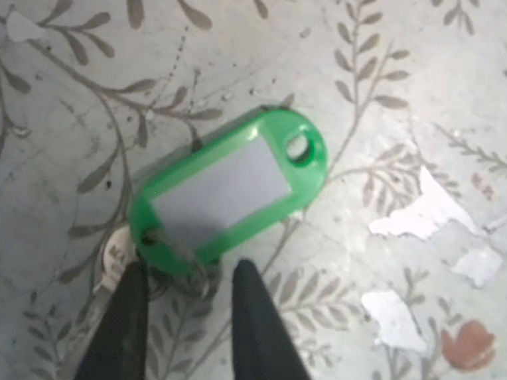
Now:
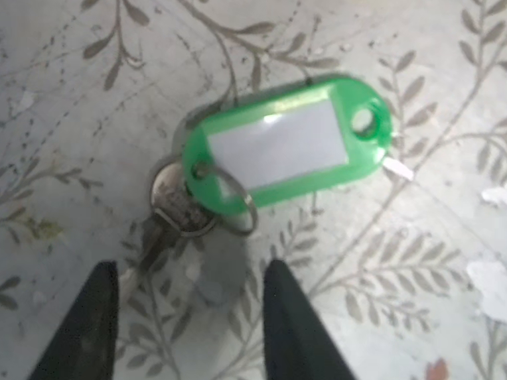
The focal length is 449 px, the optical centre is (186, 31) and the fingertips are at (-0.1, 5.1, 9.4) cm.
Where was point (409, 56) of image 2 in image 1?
[289, 100]
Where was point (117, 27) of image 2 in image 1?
out of view
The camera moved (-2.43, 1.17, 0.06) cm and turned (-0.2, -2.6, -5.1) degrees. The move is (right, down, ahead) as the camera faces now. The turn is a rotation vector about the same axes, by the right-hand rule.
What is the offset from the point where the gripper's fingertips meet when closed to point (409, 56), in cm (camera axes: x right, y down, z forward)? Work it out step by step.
Match in image 1: (289, 100)
Lens distortion: small
Without the rotation = (289, 100) rotated by (0.2, 2.6, 5.1) degrees = (304, 109)
Shift in x = 304 - 409 = -105 px
Pixels from centre = 304 - 186 = 118 px
Depth = (focal length * move right - pixels from centre * move ahead) / shift = (449 * (-2.43) - 118 * 0.06) / (-105) = (-1091.07 - 7.08) / (-105) = -1098.15 / (-105) = 10.5 cm
Right of the camera = (x - centre x) * depth / focal length = (409 - 186) * 10.5 / 449 = 5.2 cm
Down from the camera = (y - centre y) * depth / focal length = (56 - 31) * 10.5 / 449 = 0.6 cm
Offset = (right, down, depth) - fingertips = (5.2, 0.6, 10.5) - (-0.1, 5.1, 9.4) = (5.3, -4.5, 1.1) cm
Is that point where the fingertips would close? no
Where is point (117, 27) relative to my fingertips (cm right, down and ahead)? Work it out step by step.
Match in image 1: out of view, so can't triangulate
Estimated depth ~ 10.8 cm
Right of the camera = (x - centre x) * depth / focal length = (117 - 186) * 10.8 / 449 = -1.7 cm
Down from the camera = (y - centre y) * depth / focal length = (27 - 31) * 10.8 / 449 = -0.1 cm
Offset = (right, down, depth) - fingertips = (-1.7, -0.1, 10.8) - (-0.1, 5.1, 9.4) = (-1.6, -5.2, 1.4) cm
Is that point where the fingertips would close? no
